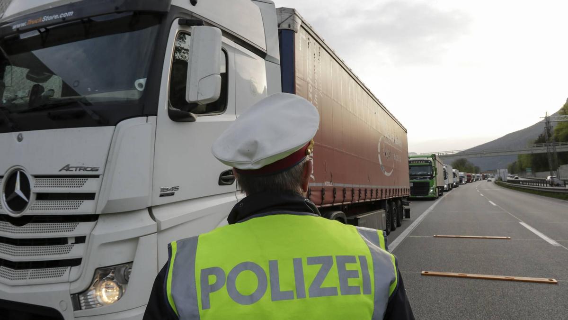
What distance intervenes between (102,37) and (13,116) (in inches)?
32.3

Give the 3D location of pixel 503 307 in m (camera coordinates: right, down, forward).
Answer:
(2.57, 1.73, 4.50)

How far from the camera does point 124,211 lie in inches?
93.3

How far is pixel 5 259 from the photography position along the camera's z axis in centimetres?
247

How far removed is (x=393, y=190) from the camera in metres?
11.7

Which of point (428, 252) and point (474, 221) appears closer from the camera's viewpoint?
point (428, 252)

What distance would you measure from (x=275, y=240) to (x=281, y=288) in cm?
15

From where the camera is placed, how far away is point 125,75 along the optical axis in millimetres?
2650

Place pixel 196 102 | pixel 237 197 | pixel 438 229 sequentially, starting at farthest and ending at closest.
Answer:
pixel 438 229 → pixel 237 197 → pixel 196 102

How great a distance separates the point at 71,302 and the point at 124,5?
1982 mm

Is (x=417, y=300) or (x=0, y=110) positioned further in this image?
(x=417, y=300)

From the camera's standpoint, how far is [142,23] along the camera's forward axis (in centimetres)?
276

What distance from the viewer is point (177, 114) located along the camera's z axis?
271cm

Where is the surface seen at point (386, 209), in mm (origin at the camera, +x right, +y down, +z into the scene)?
(2905, 1409, 10875)

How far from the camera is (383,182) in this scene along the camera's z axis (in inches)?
402

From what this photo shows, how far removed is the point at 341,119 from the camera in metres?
6.56

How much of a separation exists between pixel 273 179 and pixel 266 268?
0.32 metres

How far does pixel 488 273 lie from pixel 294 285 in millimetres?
6077

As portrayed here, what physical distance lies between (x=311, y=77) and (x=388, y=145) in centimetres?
713

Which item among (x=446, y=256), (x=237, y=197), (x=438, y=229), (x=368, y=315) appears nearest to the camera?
(x=368, y=315)

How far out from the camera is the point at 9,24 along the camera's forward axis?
9.89ft

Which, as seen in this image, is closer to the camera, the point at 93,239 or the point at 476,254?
the point at 93,239

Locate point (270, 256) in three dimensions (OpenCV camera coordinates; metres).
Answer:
(-0.04, 0.29, 1.16)
